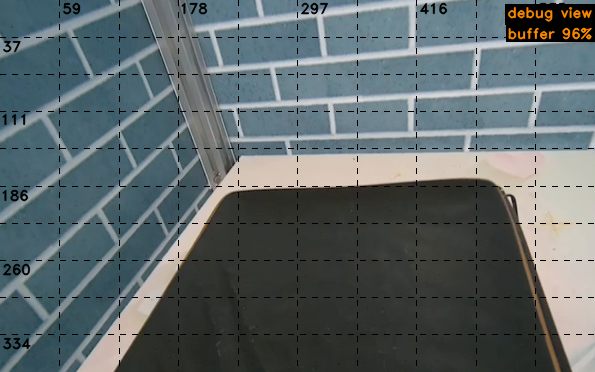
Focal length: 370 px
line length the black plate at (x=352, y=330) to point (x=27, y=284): 26 centimeters
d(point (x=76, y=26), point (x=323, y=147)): 27 centimeters
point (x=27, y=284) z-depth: 30 centimeters
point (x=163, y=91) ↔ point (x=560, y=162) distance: 43 centimeters
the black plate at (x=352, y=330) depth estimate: 19 centimeters
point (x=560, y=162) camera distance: 36 centimeters
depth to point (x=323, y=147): 49 centimeters
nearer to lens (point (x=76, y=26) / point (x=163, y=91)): point (x=76, y=26)
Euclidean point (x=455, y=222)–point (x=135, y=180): 32 centimeters
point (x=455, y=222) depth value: 23 centimeters
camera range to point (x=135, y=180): 41 centimeters
